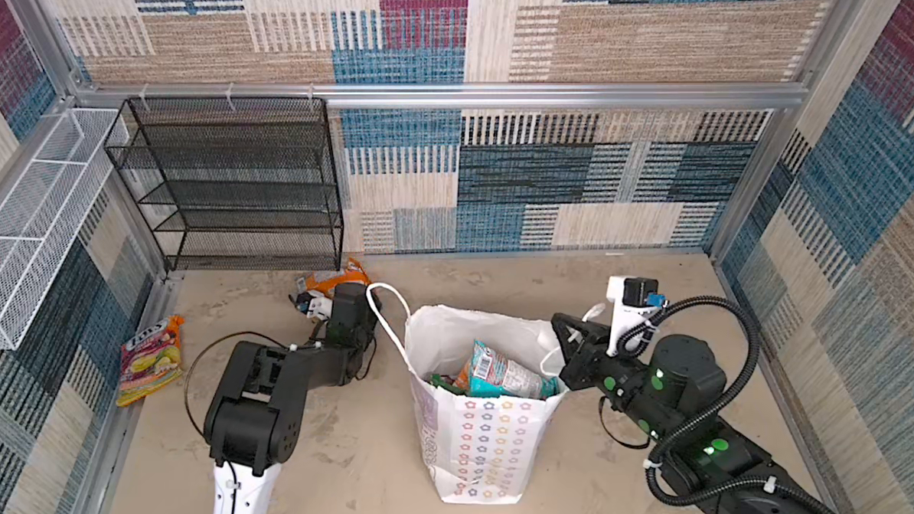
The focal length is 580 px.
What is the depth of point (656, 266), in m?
1.249
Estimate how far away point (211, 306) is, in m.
1.157
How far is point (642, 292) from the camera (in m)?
0.644
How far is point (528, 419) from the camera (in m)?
0.737
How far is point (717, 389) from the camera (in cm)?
56.5
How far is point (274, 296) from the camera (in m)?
1.170
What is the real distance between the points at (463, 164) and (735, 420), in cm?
66.7
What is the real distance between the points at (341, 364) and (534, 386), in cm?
28.2
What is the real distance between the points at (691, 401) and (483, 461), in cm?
32.4
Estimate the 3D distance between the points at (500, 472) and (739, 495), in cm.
35.0
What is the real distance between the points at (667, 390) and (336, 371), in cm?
44.8
